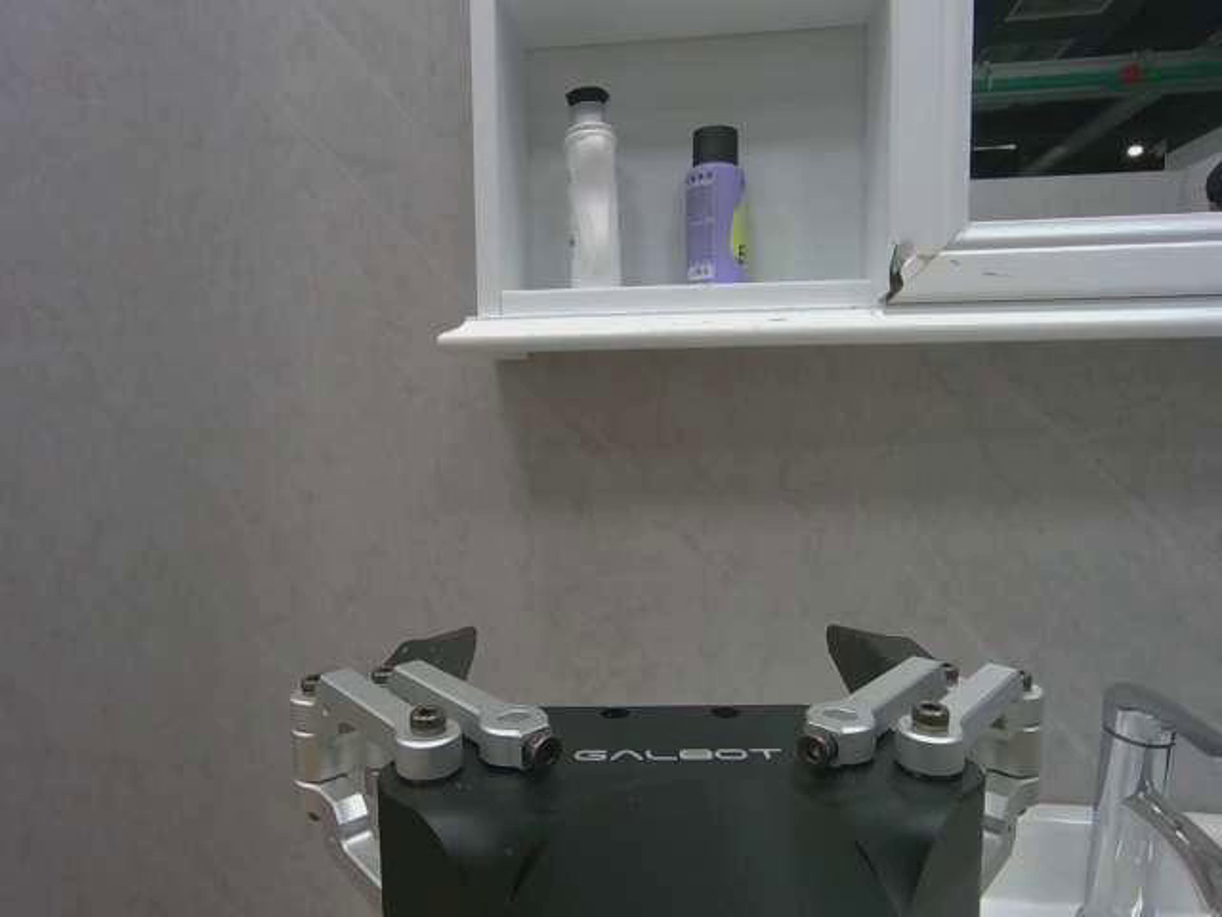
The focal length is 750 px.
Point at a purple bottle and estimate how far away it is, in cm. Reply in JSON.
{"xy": [715, 203], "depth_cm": 54.7}
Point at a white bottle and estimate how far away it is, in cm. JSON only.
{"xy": [594, 188], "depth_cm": 54.3}
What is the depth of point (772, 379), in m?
0.606
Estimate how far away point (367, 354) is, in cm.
65.4
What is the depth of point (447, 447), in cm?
65.0
